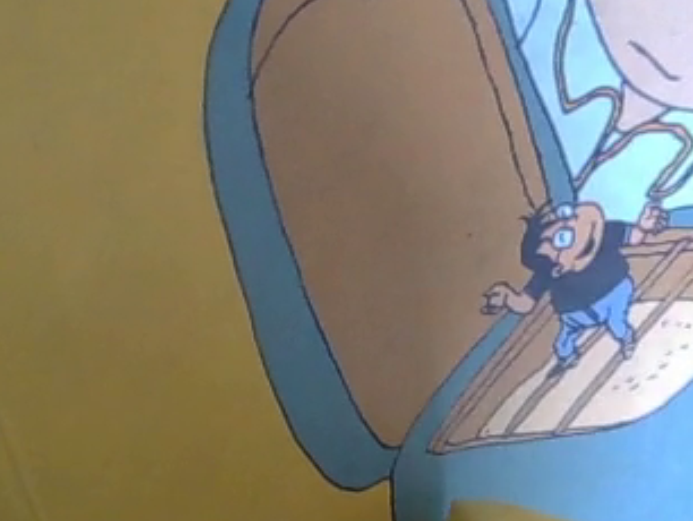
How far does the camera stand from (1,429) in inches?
2.59

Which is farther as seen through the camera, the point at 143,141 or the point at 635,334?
the point at 635,334

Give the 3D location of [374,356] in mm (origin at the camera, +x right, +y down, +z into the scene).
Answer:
(2, 9, 85)

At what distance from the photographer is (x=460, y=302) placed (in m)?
0.089

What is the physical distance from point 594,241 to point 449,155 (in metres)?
0.021

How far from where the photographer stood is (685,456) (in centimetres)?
11.1

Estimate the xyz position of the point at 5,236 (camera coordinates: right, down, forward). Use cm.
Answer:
(-2.5, -0.2, 6.2)

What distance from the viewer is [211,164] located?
0.070 m

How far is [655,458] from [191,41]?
74 millimetres

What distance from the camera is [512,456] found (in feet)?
0.326

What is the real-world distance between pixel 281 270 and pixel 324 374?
0.012 m

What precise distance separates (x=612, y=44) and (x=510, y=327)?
0.029 metres

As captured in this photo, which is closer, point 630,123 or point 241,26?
point 241,26

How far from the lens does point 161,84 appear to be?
0.217 ft

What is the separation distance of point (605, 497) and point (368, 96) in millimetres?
58

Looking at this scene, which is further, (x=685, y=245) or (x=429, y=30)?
(x=685, y=245)

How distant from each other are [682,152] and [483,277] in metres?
0.025

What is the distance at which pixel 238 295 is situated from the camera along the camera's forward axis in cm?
7.5

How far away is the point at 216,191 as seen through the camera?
0.071 metres

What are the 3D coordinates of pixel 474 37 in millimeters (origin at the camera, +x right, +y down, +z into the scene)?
(11, -20, 80)

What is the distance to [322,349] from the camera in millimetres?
82
